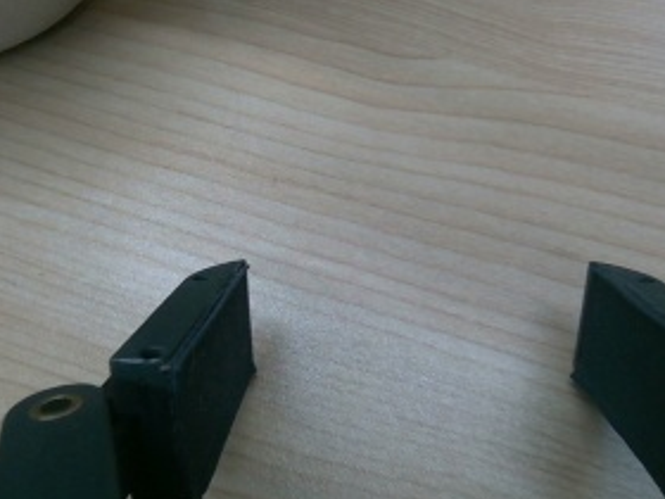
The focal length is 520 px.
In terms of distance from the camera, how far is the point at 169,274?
0.415 feet

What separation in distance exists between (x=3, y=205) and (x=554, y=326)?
140 millimetres

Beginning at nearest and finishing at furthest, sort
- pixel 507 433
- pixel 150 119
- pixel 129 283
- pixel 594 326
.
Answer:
pixel 594 326
pixel 507 433
pixel 129 283
pixel 150 119

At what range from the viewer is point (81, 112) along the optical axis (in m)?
0.15

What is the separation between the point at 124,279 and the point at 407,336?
69 mm

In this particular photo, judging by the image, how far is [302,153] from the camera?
0.14 m

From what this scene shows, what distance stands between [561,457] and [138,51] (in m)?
0.16

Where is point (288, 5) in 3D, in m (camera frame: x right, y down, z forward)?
(-0.013, -0.075, 0.162)

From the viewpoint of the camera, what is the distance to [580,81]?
0.14 metres

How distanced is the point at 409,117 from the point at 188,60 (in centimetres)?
6.8

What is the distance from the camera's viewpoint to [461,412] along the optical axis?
0.11 m

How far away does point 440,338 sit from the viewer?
0.11 meters

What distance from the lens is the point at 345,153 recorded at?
0.450ft

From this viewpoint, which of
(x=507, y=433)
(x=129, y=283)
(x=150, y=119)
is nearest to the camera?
(x=507, y=433)

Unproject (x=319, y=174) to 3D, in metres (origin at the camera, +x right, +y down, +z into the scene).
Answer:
(-0.003, -0.019, 0.135)

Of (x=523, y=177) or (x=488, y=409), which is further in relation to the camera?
(x=523, y=177)

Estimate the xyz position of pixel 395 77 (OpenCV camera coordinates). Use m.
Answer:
(0.018, -0.049, 0.147)

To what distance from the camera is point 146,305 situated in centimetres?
12.4

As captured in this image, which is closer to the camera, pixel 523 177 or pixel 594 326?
pixel 594 326

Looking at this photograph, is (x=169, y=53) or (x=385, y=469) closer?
(x=385, y=469)

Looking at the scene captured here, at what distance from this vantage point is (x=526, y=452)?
10.3 cm

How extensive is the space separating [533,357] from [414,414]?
0.096 feet

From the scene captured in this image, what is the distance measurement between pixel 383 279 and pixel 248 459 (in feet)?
0.16
